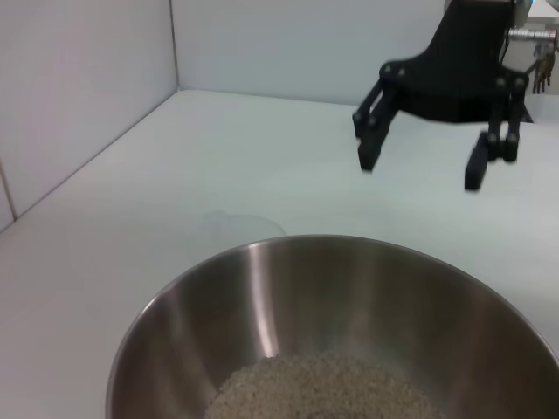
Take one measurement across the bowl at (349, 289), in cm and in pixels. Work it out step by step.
Physical size: about 21.2 cm
Edge pixels: (131, 326), (531, 326)
Apparent size = 531 - 131 = 400 px
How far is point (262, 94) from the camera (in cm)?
82.2
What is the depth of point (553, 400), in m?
0.26
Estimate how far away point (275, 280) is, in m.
0.36
